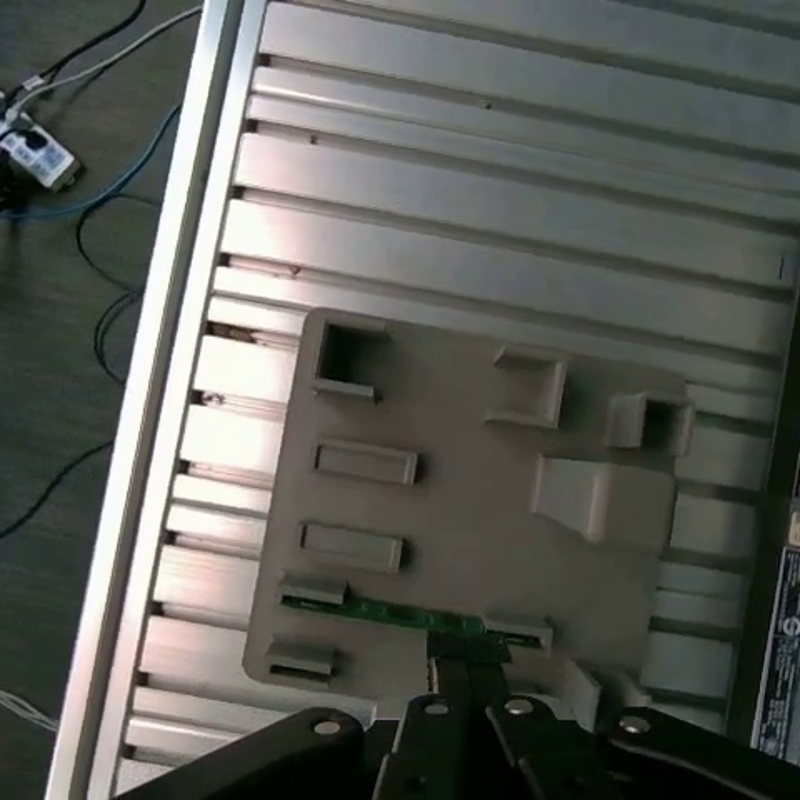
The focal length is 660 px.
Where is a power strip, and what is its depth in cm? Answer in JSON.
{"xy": [50, 162], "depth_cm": 119.1}
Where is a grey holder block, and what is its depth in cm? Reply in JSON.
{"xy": [647, 420], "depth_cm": 35.8}
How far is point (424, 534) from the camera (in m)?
0.36
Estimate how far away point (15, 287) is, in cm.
120.1
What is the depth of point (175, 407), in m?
0.37
